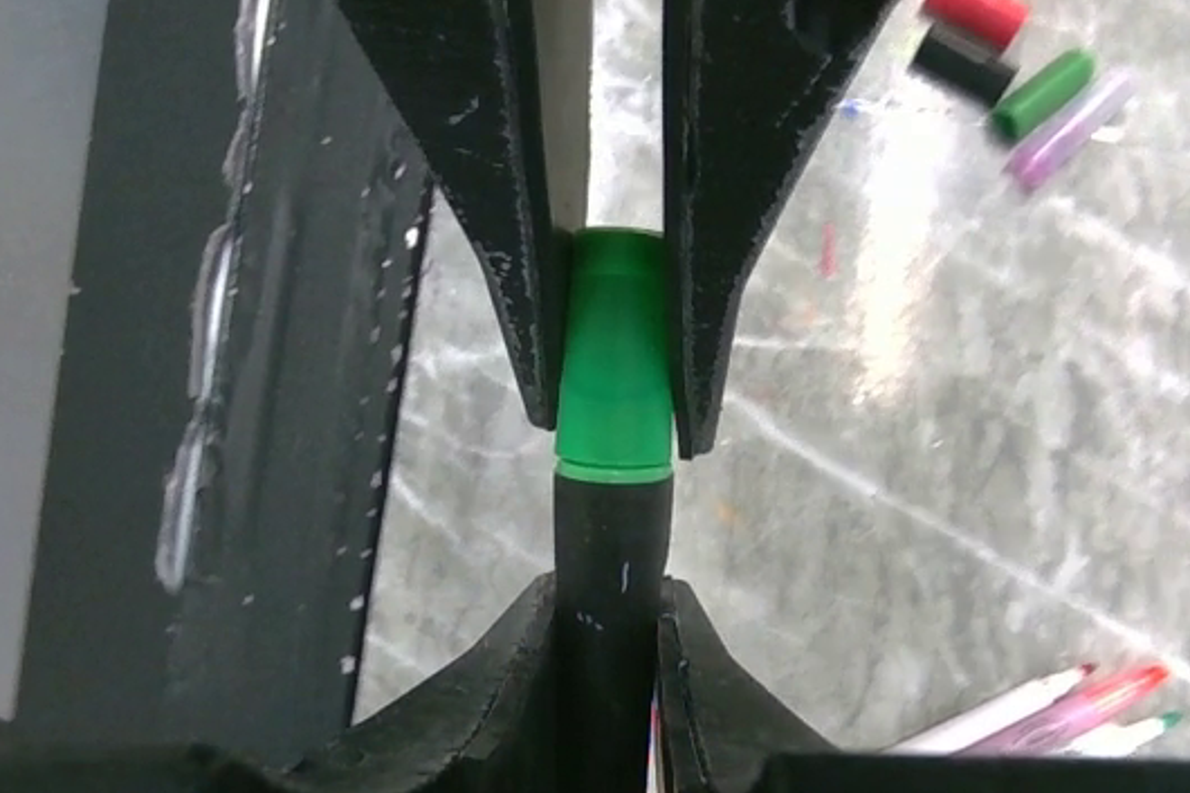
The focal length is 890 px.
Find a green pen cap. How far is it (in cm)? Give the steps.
Pixel: (616, 403)
Endpoints: (615, 230), (615, 484)
Size in the image = 484 - 230 = 254 px
True size ≈ 3.3 cm
Depth = focal length * true size / size in the image = 890 * 3.3 / 254 = 11.6 cm
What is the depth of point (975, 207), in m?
0.276
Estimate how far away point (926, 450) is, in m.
0.277
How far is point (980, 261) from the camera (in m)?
0.276
